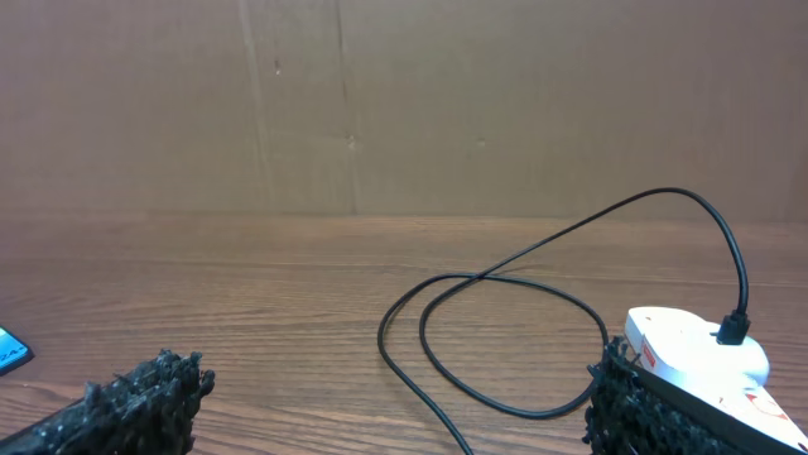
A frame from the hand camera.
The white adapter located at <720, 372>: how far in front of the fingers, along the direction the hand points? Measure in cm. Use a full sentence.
For the fingertips to be even with the white adapter located at <720, 372>, the arm must advance 12.6 centimeters.
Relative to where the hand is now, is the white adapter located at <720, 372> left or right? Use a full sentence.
Aligning the TCP with the white adapter located at <720, 372> requires a shift to the right.
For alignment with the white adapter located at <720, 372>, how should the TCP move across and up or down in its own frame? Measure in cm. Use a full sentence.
Aligning the claw with the white adapter located at <720, 372> in the gripper's frame takes 20.3 centimeters right and 12.1 centimeters down.
